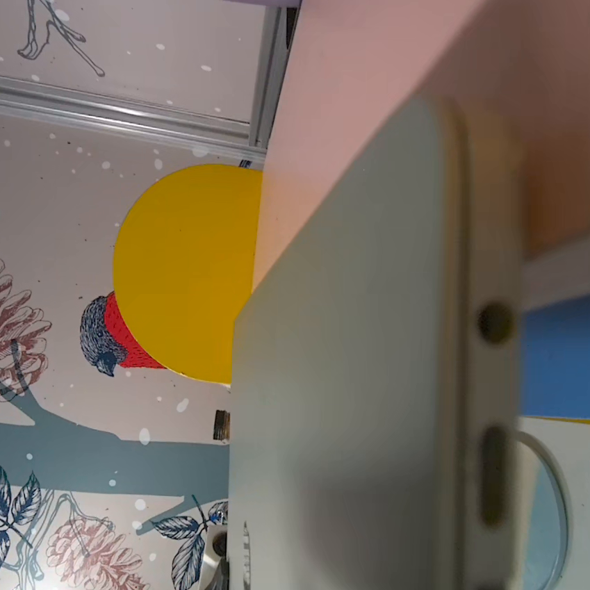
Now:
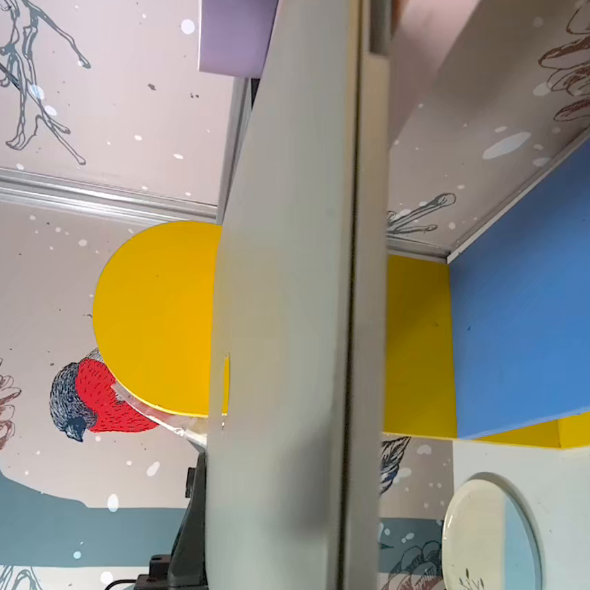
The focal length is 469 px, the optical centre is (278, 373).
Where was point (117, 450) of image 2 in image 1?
[147, 386]
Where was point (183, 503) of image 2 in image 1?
[213, 444]
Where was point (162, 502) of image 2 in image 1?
[192, 438]
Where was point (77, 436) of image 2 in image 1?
[108, 371]
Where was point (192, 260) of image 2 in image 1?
[219, 211]
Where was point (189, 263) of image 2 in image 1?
[215, 213]
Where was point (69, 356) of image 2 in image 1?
[97, 289]
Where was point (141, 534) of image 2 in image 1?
[172, 468]
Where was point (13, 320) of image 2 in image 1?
[39, 251]
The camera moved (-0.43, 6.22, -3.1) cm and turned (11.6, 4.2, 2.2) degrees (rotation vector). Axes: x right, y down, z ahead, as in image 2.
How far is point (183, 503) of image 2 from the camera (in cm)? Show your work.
Same point in image 1: (213, 444)
Lens distortion: small, but non-square pixels can throw off triangulation
Estimated depth ≈ 74.5 cm
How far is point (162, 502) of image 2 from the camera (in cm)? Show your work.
Same point in image 1: (192, 438)
Lens distortion: small, but non-square pixels can throw off triangulation
Estimated depth ≈ 74.0 cm
